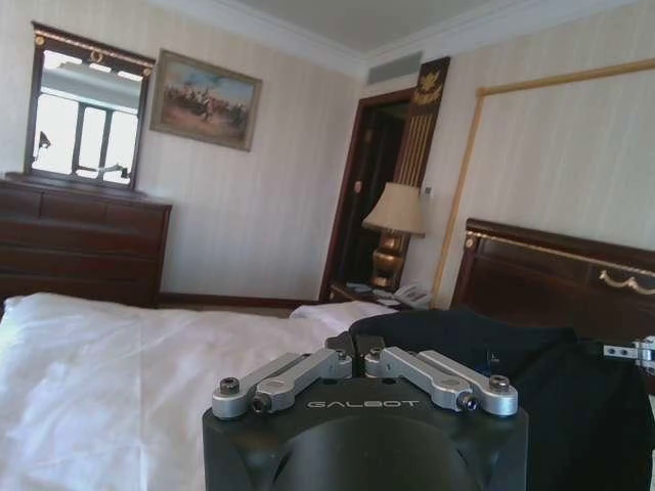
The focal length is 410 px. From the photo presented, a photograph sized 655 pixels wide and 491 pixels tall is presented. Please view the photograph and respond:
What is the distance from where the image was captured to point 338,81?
3.651 m

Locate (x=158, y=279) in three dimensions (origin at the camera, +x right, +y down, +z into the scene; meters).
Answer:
(-1.213, 0.201, 2.857)

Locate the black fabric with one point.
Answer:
(542, 389)

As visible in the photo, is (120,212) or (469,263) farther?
(120,212)

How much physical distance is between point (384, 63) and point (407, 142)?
3.022 feet

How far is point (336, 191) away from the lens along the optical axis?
3.883 m

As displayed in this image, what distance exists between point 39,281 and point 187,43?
1987 mm

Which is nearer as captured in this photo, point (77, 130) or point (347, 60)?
point (77, 130)

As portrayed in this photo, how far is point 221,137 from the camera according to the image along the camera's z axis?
3.286 meters

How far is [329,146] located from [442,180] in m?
1.405

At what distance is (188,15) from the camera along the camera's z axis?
117.91 inches

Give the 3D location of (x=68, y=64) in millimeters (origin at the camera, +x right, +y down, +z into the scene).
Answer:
(-1755, -1257, 2689)

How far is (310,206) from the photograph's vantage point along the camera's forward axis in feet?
12.431

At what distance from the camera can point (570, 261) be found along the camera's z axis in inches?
72.71

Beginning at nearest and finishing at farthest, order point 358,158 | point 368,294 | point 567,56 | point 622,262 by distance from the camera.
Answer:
point 622,262
point 567,56
point 368,294
point 358,158

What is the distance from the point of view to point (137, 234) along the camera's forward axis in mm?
2727

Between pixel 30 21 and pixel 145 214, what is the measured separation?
141.5cm

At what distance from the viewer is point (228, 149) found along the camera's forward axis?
3341mm
